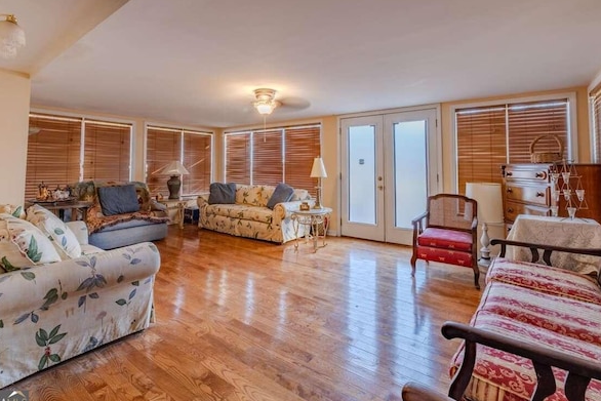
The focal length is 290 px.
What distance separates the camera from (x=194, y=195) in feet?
21.7

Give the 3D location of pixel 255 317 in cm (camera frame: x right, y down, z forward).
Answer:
(-35, 91, 231)

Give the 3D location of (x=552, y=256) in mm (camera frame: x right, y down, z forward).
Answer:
(1955, 436, 2361)

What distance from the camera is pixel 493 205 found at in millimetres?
3453

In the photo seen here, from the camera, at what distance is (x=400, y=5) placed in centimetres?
177

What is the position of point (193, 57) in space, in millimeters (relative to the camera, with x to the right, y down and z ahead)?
(-955, -1267, 2542)

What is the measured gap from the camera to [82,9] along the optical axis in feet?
6.12

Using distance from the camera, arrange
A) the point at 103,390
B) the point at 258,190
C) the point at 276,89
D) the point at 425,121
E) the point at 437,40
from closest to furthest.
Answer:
1. the point at 103,390
2. the point at 437,40
3. the point at 276,89
4. the point at 425,121
5. the point at 258,190

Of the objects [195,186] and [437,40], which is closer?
[437,40]

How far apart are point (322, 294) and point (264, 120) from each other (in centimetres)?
390

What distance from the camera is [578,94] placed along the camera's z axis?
3.43 metres

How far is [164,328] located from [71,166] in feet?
13.9

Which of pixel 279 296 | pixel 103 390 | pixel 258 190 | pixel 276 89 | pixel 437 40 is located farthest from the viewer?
pixel 258 190

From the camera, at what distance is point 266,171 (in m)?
6.25

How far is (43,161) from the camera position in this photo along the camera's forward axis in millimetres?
4516

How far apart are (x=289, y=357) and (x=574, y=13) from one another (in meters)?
2.82

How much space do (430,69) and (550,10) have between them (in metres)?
1.06

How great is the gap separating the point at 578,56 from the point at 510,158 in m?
1.46

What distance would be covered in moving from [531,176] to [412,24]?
2081 mm

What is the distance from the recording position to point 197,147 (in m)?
6.61

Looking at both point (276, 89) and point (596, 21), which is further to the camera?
point (276, 89)

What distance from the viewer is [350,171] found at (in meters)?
5.13

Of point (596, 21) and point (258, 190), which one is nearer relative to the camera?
point (596, 21)
